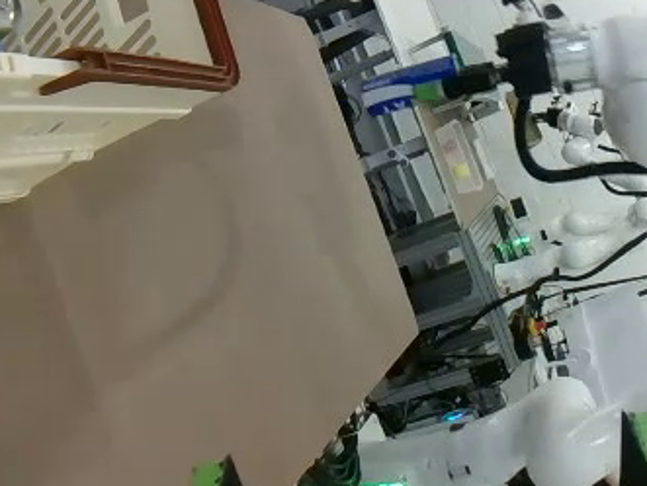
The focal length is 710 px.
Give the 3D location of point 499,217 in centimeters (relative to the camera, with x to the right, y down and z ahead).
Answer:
(73.2, -10.6, 289.0)

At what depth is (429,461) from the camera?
1055mm

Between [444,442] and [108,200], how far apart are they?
0.664 meters

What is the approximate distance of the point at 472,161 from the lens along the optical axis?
9.084ft

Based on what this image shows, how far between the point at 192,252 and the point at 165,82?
1.441 ft

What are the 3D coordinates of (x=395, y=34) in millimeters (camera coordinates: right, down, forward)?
(252, -756, 2475)

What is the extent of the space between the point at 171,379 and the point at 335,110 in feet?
2.237

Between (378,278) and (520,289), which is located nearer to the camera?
(378,278)

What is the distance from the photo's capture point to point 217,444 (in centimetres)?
67.8

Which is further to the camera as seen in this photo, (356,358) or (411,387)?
(411,387)

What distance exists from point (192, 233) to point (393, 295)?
0.473 meters

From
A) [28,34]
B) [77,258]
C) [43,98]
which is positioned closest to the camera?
[43,98]

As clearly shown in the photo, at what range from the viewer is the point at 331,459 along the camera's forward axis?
40.52 inches

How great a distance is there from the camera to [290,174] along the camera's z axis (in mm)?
1045

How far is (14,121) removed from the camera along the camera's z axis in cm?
32.0

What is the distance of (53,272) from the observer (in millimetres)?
563

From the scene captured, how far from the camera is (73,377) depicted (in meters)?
0.545

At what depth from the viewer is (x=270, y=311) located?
869 millimetres

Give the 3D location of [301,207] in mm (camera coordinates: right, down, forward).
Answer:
(-32, -51, 1037)

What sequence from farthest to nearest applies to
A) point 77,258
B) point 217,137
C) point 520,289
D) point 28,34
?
point 520,289 → point 217,137 → point 77,258 → point 28,34

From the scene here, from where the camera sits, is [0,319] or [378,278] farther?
[378,278]

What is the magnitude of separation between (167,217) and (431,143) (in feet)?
5.828

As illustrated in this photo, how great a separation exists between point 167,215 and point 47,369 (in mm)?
273
